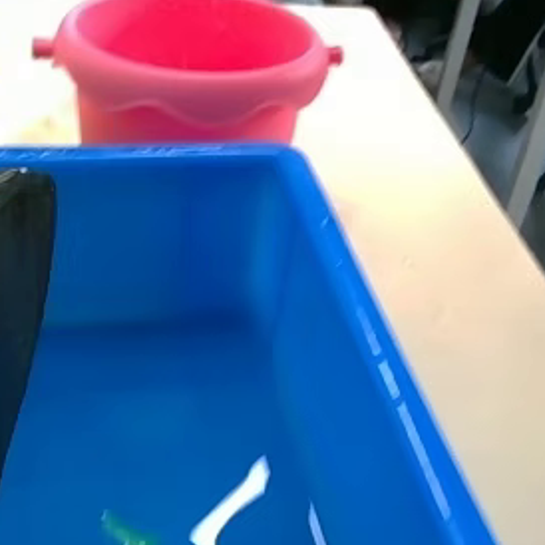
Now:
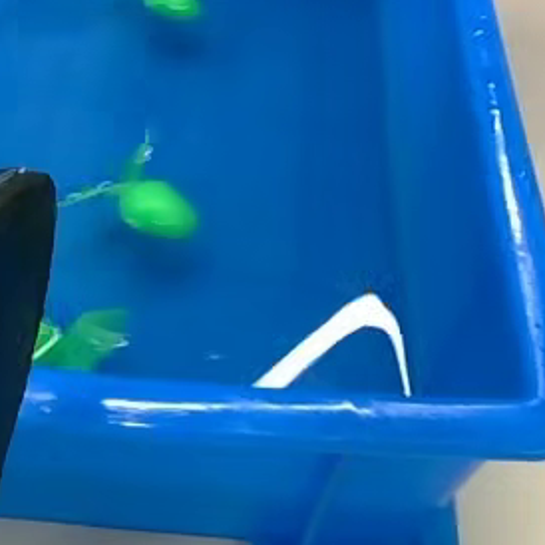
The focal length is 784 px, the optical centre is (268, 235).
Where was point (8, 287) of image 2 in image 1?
on the gripper
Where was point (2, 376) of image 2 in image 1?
on the gripper
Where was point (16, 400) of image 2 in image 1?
on the gripper
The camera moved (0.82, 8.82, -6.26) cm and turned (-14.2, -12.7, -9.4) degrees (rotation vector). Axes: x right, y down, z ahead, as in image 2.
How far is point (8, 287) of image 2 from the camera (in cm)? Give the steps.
In image 1: it moves with the camera, so can't triangulate
Depth by eye ≈ 7.9 cm
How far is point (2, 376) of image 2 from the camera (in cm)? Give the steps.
In image 1: it moves with the camera, so can't triangulate
Depth by eye ≈ 7.6 cm
